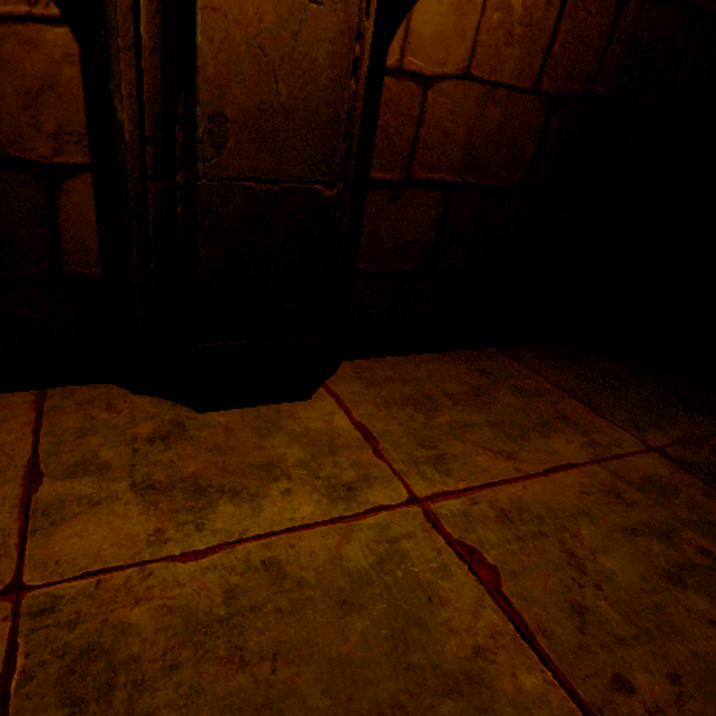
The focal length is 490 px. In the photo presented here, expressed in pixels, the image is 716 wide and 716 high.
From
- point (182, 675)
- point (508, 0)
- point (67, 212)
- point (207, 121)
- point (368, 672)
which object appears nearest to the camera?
point (182, 675)

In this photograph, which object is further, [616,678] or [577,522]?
[577,522]

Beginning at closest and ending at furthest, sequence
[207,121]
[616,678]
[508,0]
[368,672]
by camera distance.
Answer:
1. [368,672]
2. [616,678]
3. [207,121]
4. [508,0]

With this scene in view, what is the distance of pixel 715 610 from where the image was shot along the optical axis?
1.37 meters

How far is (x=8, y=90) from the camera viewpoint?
1345 mm

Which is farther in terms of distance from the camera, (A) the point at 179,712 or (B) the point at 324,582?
(B) the point at 324,582

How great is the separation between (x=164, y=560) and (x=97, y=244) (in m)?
1.08

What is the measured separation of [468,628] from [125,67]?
1731 mm

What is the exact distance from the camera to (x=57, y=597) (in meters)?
1.04

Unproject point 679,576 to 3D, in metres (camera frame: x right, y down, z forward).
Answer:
(0.88, 0.61, 1.46)

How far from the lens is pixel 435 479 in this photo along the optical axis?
1664 mm

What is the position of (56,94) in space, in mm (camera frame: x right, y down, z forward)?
(-897, -777, 1403)

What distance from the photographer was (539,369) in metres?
2.58

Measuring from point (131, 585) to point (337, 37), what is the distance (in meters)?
1.55

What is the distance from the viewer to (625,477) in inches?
72.9

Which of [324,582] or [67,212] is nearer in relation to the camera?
[324,582]

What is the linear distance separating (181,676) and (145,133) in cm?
143

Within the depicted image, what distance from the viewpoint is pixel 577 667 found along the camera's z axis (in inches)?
45.1

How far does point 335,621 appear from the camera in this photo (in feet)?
3.70

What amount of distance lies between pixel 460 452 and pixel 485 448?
0.37 ft

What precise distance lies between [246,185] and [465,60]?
3.45 ft

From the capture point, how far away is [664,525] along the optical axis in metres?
1.65

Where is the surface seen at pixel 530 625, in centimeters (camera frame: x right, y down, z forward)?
(41, 65, 122)
